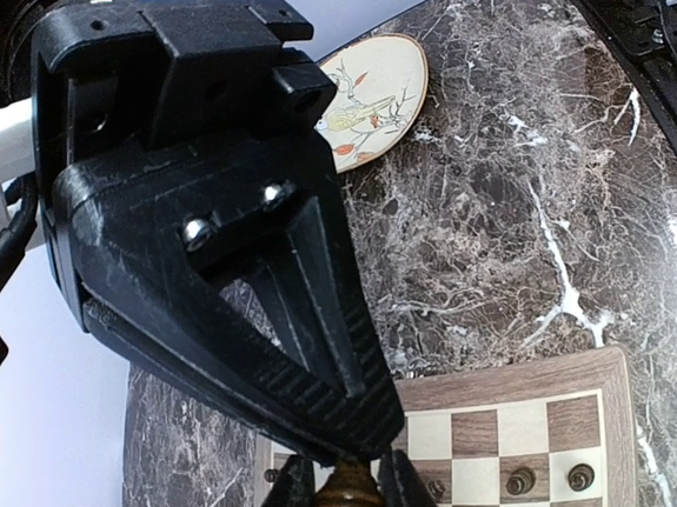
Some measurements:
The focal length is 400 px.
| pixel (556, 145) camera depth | 279 mm |
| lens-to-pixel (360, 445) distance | 82 mm |
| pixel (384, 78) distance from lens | 415 mm |
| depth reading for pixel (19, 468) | 378 mm |
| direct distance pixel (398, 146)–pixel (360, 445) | 336 mm |
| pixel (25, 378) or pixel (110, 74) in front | Pixel (110, 74) |
